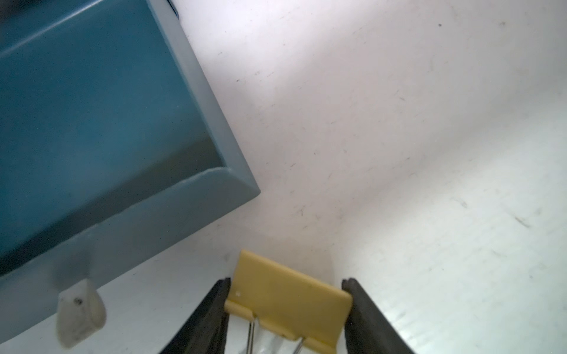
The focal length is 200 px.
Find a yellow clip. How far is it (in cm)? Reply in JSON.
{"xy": [296, 306], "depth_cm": 8.1}
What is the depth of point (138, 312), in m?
0.121
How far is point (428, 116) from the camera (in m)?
0.125
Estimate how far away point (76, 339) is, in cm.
8.9
